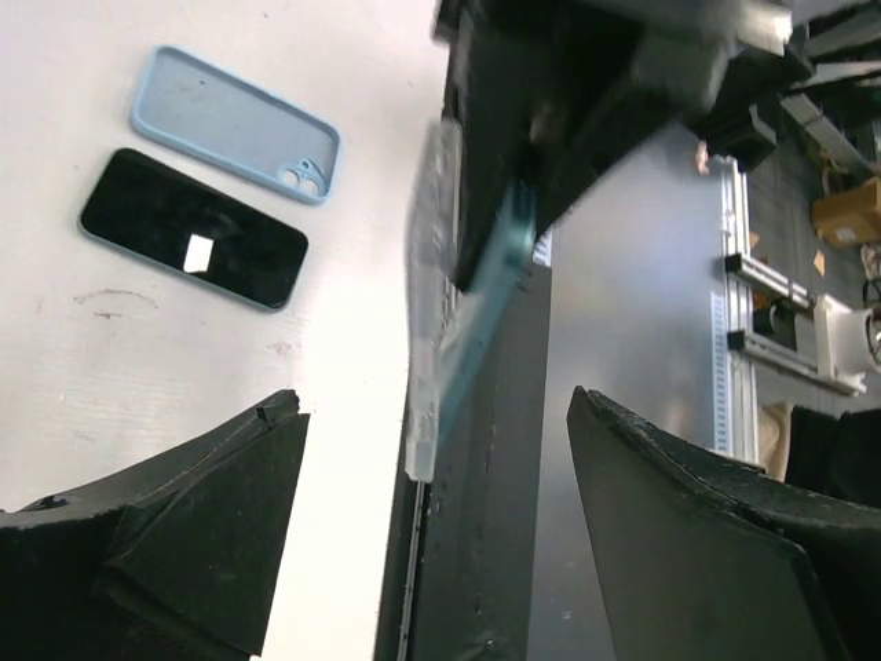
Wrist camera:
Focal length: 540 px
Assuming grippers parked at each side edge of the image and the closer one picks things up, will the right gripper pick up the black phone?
No
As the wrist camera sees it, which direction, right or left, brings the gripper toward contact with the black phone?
Left
